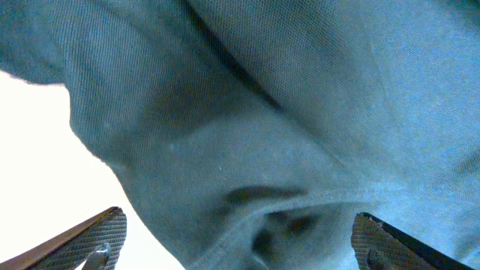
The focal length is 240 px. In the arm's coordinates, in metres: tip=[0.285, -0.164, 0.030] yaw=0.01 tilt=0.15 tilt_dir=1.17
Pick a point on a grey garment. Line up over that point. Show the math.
Grey garment: at (275, 115)
Where the gripper would land: (234, 176)
Gap right in the picture ≈ 0.020 m
Gap up in the picture ≈ 0.033 m
Picture right, in the arm's axes = (cos(yaw), sin(yaw)) = (cos(0.01), sin(0.01)) = (1.000, 0.010)
Picture up, in the arm's axes = (-sin(yaw), cos(yaw)) = (-0.010, 1.000)
Move = gap right × picture right + gap up × picture up = 0.020 × (1.000, 0.010) + 0.033 × (-0.010, 1.000) = (0.020, 0.033) m
Goal = tip + move = (0.285, -0.164) + (0.020, 0.033) = (0.305, -0.131) m
Length of the move = √(0.020² + 0.033²) = 0.039 m
Lined up before the move (within 0.02 m)? 0.039 ≥ 0.02, so no
